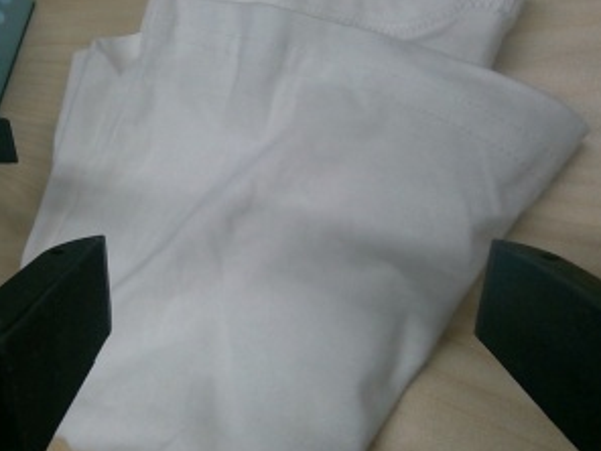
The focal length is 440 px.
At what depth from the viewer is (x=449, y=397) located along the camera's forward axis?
13.8 centimetres

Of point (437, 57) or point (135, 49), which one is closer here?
point (437, 57)

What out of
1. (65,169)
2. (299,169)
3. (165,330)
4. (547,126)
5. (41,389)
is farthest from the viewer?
(65,169)

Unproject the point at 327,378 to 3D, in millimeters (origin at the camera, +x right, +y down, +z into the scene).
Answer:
(8, 48, 140)

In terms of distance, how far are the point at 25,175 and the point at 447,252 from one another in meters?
0.269

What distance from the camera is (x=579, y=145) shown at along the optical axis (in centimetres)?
13.6

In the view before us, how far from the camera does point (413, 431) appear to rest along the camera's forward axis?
14.1 centimetres

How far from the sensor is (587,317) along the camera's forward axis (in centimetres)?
7.3

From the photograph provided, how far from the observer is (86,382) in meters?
0.182

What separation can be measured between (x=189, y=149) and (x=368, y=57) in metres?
0.086

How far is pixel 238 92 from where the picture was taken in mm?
172

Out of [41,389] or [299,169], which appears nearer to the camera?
[41,389]

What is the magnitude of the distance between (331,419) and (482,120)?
98 millimetres

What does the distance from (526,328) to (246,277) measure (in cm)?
9.6

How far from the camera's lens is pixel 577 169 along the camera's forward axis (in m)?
0.135

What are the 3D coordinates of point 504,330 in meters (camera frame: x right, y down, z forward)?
(0.040, 0.021, 0.093)

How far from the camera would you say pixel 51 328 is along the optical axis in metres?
0.066

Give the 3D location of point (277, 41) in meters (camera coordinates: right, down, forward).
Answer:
(-0.009, -0.065, 0.157)

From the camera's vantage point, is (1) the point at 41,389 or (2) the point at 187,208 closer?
(1) the point at 41,389

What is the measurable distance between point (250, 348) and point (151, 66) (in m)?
0.136

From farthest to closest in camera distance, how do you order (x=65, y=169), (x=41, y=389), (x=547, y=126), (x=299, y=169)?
1. (x=65, y=169)
2. (x=299, y=169)
3. (x=547, y=126)
4. (x=41, y=389)

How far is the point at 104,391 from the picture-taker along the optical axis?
176 millimetres

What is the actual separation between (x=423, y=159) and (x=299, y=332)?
0.219ft
